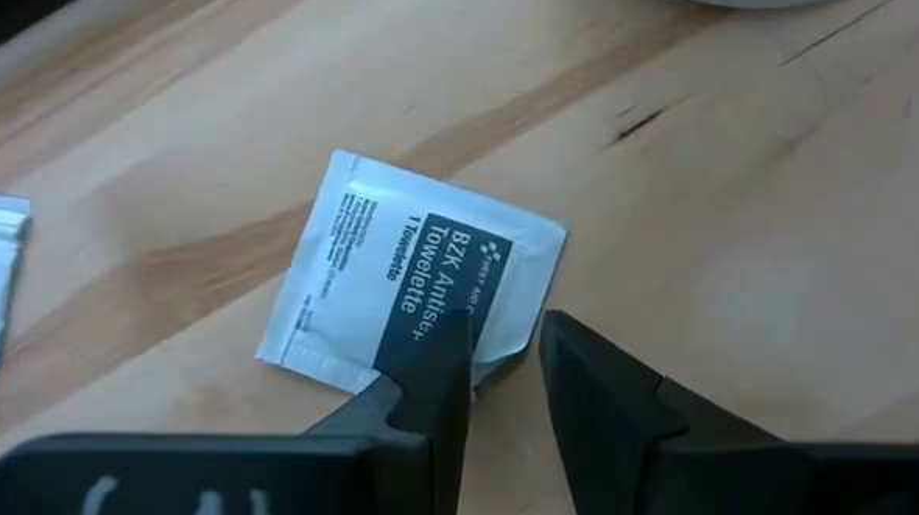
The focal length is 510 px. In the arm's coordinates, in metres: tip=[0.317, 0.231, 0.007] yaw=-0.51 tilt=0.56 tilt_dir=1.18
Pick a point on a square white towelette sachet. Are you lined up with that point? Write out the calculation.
Square white towelette sachet: at (411, 273)
Going straight down, the gripper lands at: (516, 341)
Error right in the image ≈ -0.023 m
Error up in the image ≈ 0.015 m
Image right, in the arm's axes = (cos(yaw), sin(yaw)) = (cos(-0.51), sin(-0.51)) = (0.873, -0.488)
Image up, in the arm's axes = (-sin(yaw), cos(yaw)) = (0.488, 0.873)
Move = error right · image right + error up · image up = -0.023 · (0.873, -0.488) + 0.015 · (0.488, 0.873) = (-0.013, 0.024) m
New position = tip + move = (0.317, 0.231) + (-0.013, 0.024) = (0.304, 0.255) m
Length of the move = √((-0.013)² + 0.024²) = 0.027 m
Lined up (within 0.02 m)? 0.027 ≥ 0.02, so no
